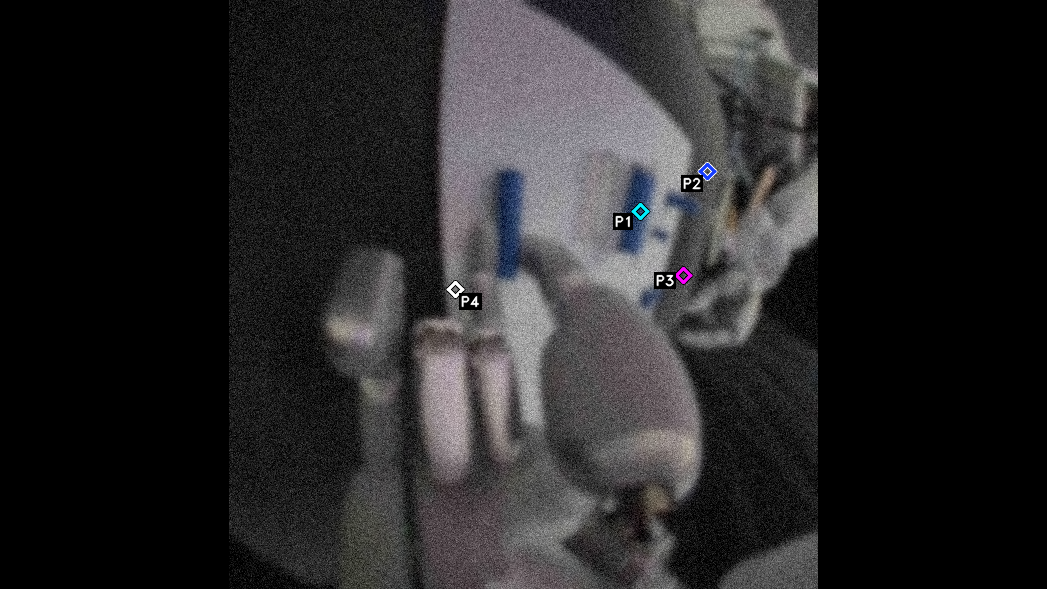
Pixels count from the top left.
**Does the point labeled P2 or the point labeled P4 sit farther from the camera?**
the point labeled P2

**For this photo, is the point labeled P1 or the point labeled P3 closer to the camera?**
the point labeled P1

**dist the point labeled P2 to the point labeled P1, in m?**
0.434 m

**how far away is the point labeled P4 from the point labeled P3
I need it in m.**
0.583 m

